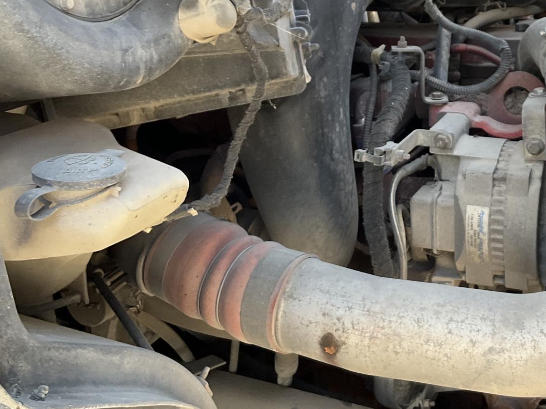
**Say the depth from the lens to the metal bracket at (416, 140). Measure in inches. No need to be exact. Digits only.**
51

